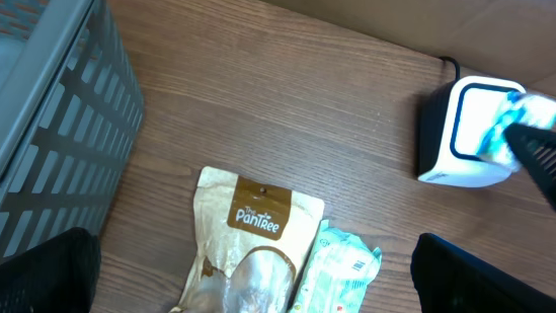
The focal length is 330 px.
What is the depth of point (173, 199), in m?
0.401
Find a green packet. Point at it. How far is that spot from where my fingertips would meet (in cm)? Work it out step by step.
Where the fingertips would meet: at (250, 248), depth ≈ 9.5 cm
Green packet: at (343, 265), depth ≈ 37.4 cm
Forward = object depth - fingertip depth = 37.4 - 9.5 = 27.9 cm
Right of the fingertips ≈ 10.4 cm
Down from the fingertips ≈ 11.9 cm
Straight-line distance = √(forward² + right² + down²) = √(27.9² + 10.4² + 11.9²) = 32.1 cm
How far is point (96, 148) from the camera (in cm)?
27.7
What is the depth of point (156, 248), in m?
0.387
